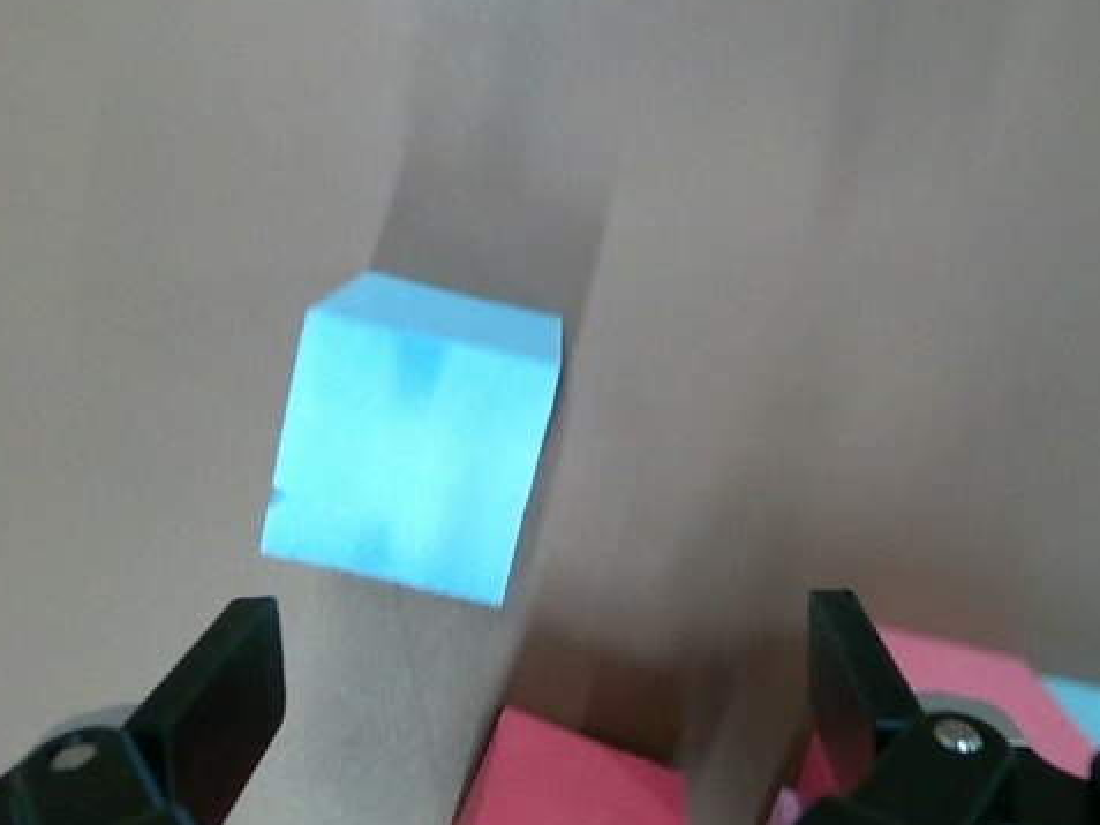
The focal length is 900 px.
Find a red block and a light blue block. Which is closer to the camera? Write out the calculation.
Red block: at (550, 777), depth ≈ 25.0 cm
Light blue block: at (423, 390), depth ≈ 20.7 cm
Depths: 20.7 < 25.0
Closer to the camera: light blue block
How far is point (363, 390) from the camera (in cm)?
20.6
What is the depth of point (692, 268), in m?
0.262
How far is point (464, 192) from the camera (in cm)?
25.6
